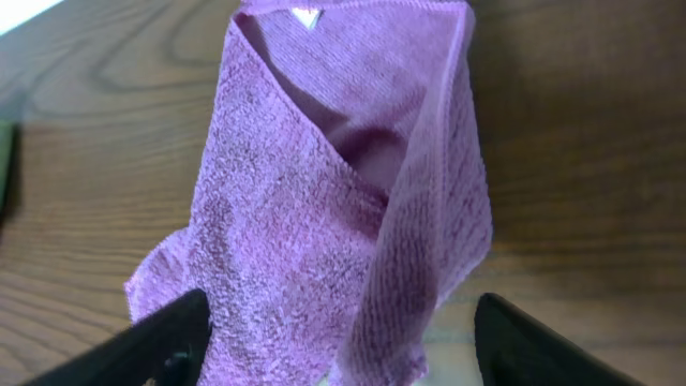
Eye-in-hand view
What's the sideways correction so the jaws line up with the small white tag? Round it.
2 cm left.
If the hand keeps moving straight where it points, how far until the fingertips are level with the purple cloth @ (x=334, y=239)?
a) 22 cm b) 11 cm c) 6 cm
c
Along the gripper's forward direction, how far do the fingertips have left to the small white tag?
a) 9 cm b) 16 cm
b
